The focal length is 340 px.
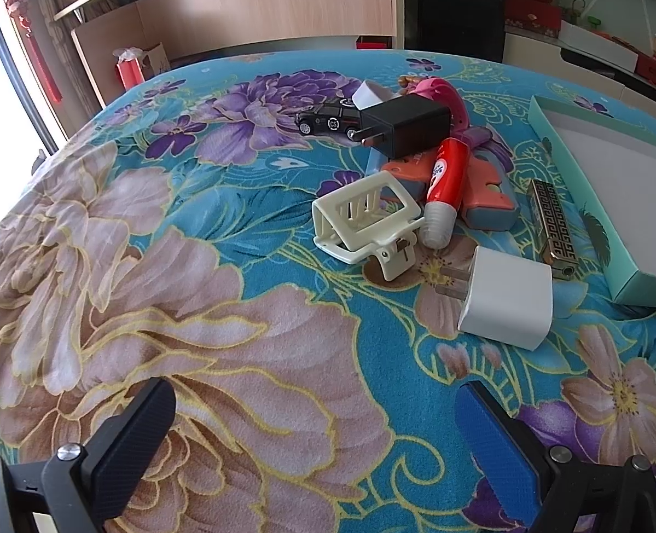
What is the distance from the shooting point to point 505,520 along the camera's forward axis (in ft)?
0.307

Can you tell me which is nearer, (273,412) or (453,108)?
(273,412)

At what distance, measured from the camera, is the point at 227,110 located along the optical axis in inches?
12.65

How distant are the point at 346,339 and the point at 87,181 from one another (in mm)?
293

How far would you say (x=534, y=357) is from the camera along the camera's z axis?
0.139m

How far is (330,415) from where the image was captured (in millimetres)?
132

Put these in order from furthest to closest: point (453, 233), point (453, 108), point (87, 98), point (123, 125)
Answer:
point (87, 98) → point (123, 125) → point (453, 108) → point (453, 233)

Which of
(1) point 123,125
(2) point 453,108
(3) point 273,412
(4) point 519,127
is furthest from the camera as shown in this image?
(1) point 123,125

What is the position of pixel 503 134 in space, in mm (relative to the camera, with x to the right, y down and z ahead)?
(168, -127, 272)

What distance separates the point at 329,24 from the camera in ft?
3.897

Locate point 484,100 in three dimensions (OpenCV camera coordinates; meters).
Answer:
(0.173, -0.183, 0.309)

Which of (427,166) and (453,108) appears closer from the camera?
(427,166)

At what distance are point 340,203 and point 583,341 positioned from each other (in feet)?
0.499

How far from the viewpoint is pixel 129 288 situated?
0.182 metres

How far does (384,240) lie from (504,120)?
0.798ft

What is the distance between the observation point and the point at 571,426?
113mm

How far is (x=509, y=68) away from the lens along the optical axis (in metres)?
0.374

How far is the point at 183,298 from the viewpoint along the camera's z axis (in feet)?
0.576

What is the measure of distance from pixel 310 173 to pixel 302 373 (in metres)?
0.145

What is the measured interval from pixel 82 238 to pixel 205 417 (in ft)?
0.617

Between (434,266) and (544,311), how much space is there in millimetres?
67

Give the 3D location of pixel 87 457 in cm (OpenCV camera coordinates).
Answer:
(-5.9, 4.7, 5.7)

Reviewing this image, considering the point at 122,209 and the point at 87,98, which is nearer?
the point at 122,209
